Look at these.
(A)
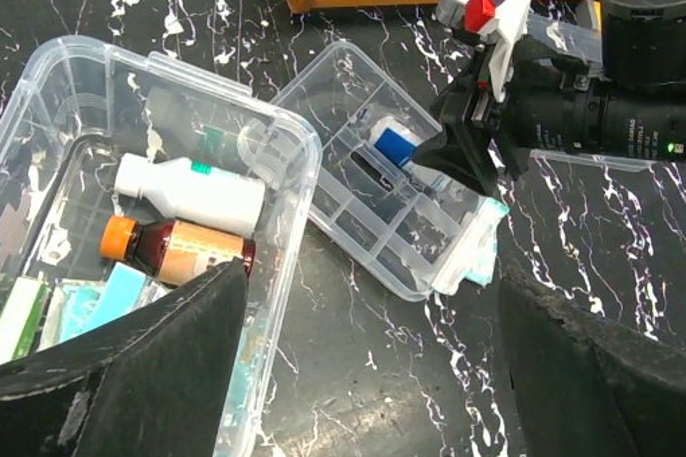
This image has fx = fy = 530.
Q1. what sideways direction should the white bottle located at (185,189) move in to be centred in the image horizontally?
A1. right

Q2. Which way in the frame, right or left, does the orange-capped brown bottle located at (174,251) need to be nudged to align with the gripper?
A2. right

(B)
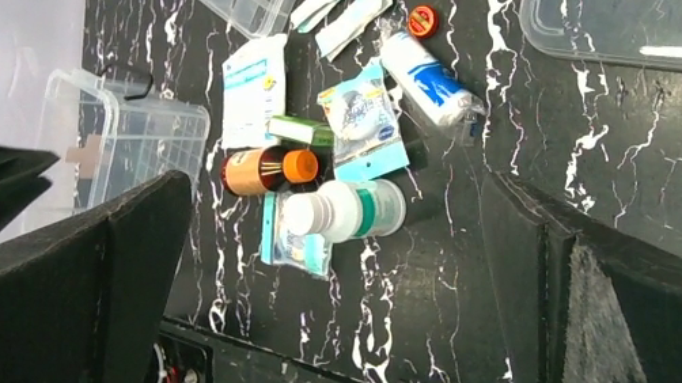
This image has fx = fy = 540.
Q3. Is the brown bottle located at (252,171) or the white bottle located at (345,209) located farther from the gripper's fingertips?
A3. the brown bottle

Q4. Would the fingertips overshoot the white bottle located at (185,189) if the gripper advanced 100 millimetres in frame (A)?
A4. no

